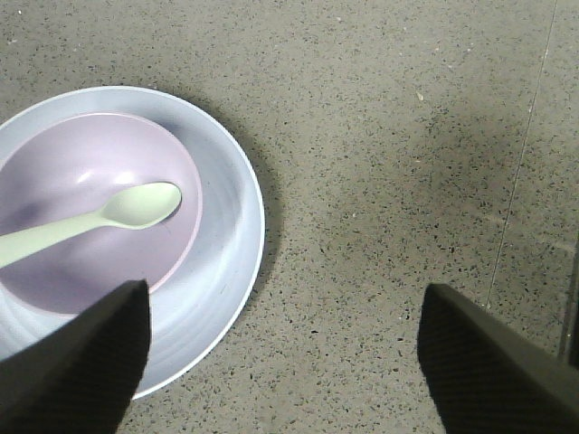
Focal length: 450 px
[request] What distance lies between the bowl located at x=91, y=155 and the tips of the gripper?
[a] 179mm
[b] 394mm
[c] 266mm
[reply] c
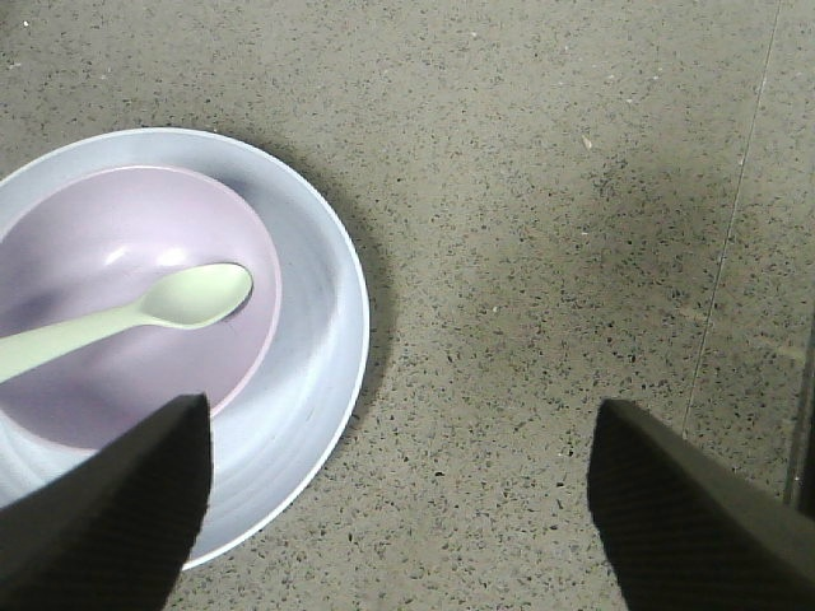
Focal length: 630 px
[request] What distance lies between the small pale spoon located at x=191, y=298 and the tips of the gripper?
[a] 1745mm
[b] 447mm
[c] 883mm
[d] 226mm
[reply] d
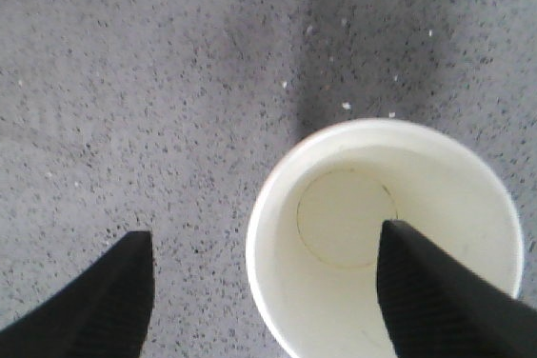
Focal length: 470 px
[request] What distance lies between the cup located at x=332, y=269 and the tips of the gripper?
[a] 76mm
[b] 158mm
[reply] b
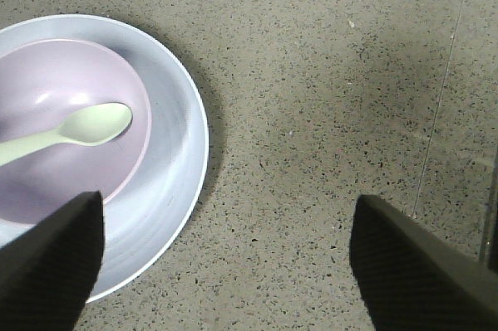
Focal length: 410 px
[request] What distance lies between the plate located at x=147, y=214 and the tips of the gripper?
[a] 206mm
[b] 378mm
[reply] a
